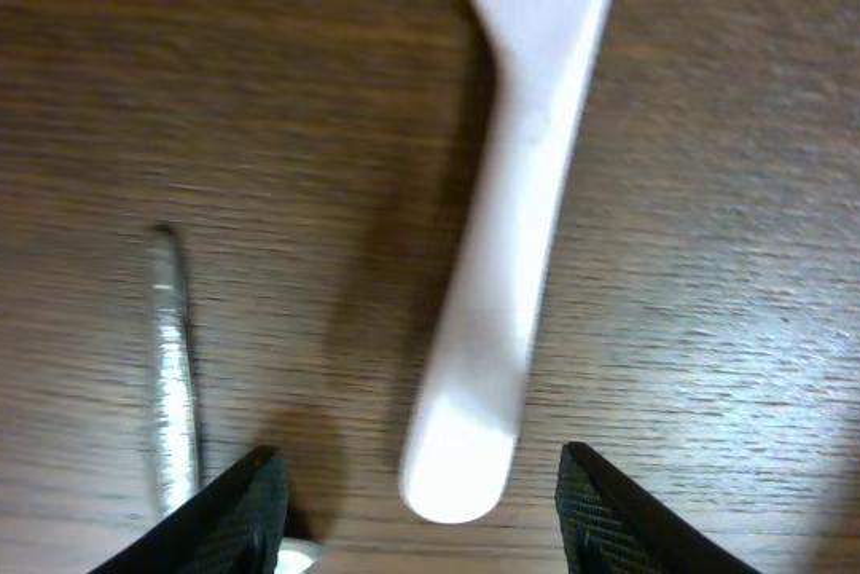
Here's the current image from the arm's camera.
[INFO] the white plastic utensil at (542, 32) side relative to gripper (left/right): Right
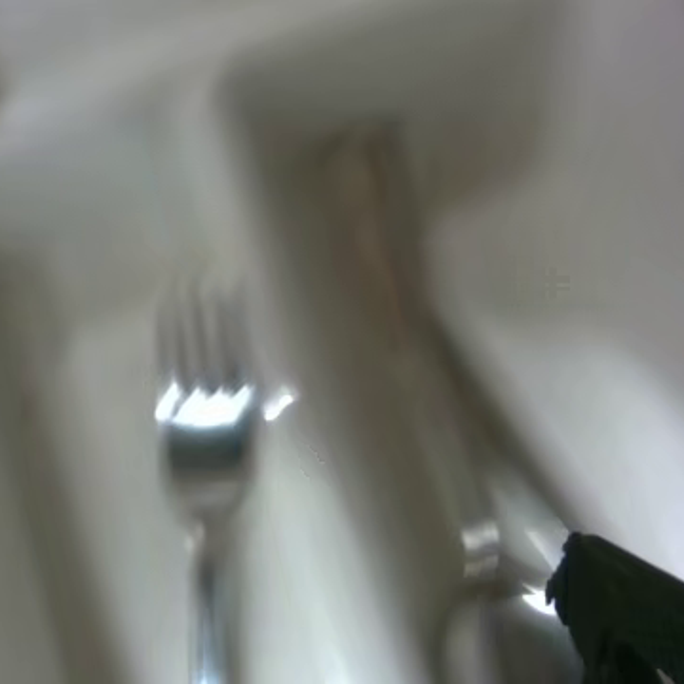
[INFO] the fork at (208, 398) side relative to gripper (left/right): Left
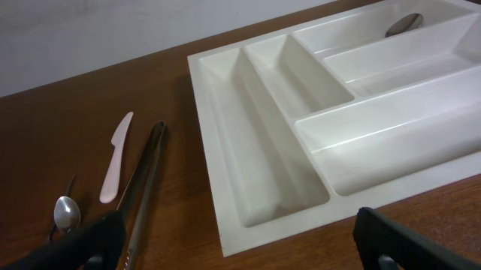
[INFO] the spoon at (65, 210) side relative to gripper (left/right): Left
